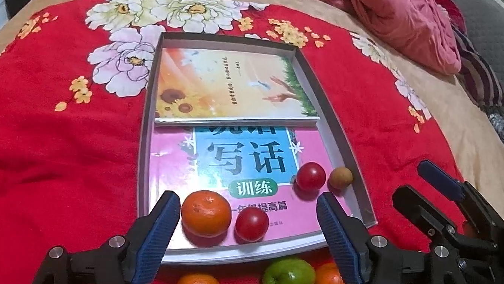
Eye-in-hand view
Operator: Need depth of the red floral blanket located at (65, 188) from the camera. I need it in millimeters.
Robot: 177 mm.
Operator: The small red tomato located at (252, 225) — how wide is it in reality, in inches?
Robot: 1.1 in.
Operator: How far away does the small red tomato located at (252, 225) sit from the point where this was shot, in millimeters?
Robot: 183 mm.
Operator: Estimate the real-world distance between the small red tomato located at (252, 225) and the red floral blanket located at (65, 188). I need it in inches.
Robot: 7.7 in.
